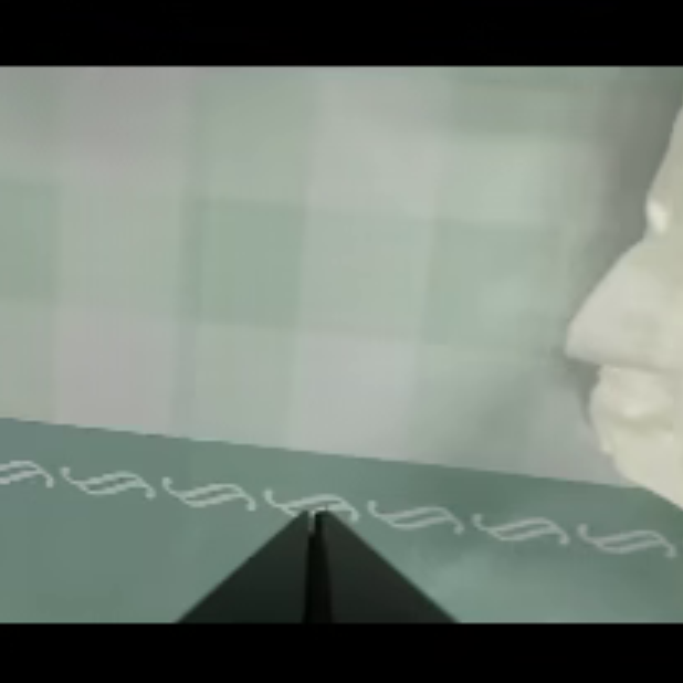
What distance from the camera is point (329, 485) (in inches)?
10.29

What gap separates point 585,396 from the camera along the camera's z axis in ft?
0.841

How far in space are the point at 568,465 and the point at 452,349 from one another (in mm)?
57

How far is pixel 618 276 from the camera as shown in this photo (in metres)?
0.246

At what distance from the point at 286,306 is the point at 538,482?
0.104 m

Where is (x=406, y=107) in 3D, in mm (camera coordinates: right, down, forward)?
(20, -72, 241)

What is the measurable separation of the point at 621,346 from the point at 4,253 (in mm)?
203

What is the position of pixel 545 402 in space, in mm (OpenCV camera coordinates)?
(68, 21, 257)

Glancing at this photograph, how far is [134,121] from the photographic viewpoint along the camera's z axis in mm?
243

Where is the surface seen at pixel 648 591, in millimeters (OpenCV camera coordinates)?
(106, 87, 266)

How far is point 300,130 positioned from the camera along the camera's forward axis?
24.3 cm

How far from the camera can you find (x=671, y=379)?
0.828 ft

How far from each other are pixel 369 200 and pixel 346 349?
0.049 m

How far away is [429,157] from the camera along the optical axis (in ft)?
0.801

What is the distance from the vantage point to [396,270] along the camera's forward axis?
250mm

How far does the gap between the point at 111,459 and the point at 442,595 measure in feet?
0.415

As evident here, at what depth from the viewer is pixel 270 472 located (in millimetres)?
261

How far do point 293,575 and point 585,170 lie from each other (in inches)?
6.38
